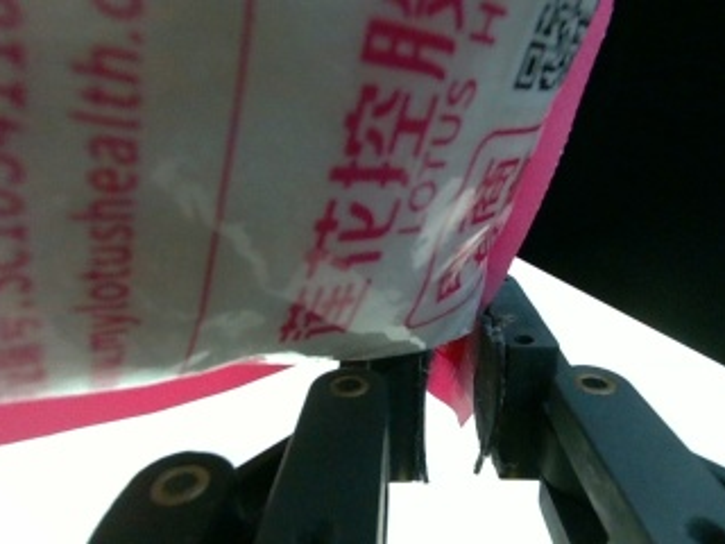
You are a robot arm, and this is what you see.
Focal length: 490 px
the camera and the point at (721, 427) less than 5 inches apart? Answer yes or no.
No.

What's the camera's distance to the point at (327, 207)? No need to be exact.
The depth is 2 inches.

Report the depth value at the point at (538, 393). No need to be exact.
Approximately 3 inches.

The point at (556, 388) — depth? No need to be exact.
3 inches.

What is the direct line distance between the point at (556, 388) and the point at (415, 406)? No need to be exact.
Looks like 1 inch.

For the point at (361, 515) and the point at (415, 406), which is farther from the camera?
Farther: the point at (415, 406)

